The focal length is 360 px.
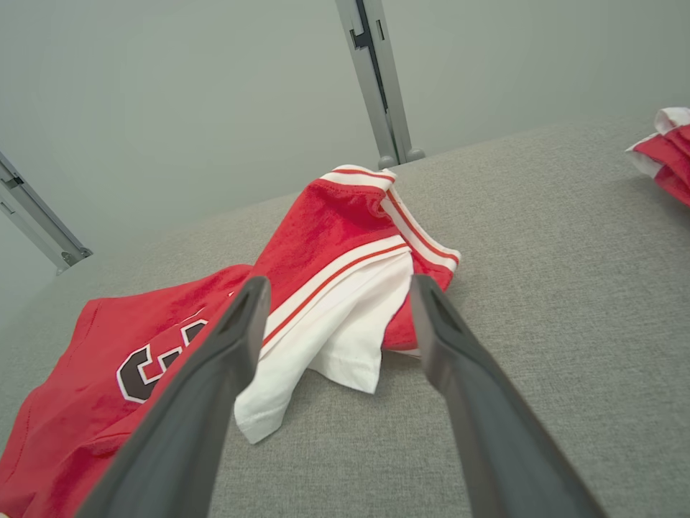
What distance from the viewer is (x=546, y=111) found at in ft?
2.423

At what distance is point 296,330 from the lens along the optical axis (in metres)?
0.238

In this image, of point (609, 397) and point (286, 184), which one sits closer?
point (609, 397)

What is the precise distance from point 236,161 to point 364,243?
2.302 ft

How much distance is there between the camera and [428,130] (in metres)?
0.789

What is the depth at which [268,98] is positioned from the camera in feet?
2.535

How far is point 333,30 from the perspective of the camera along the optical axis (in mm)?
685

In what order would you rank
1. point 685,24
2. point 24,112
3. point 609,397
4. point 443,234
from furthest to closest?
point 24,112
point 685,24
point 443,234
point 609,397

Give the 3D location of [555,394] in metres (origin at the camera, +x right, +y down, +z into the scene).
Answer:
(0.111, 0.071, 0.189)

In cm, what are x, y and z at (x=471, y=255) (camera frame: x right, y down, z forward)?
(9.8, -0.3, 28.1)

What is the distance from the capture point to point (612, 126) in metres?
0.375

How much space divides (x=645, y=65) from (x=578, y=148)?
0.520 metres

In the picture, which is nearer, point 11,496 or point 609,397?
point 609,397

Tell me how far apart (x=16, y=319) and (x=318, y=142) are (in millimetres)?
657

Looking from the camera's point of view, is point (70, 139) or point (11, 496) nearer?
point (11, 496)

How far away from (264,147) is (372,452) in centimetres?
77.7

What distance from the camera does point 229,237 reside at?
44.4cm

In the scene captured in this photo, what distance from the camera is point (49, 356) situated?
1.204ft

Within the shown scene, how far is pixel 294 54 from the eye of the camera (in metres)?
0.717

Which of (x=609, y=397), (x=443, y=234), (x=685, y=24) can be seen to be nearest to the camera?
(x=609, y=397)

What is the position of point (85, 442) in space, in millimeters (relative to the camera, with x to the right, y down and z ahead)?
(-178, 126, 228)

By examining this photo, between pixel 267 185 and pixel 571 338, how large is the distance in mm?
804

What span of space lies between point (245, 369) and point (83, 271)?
60.6 centimetres
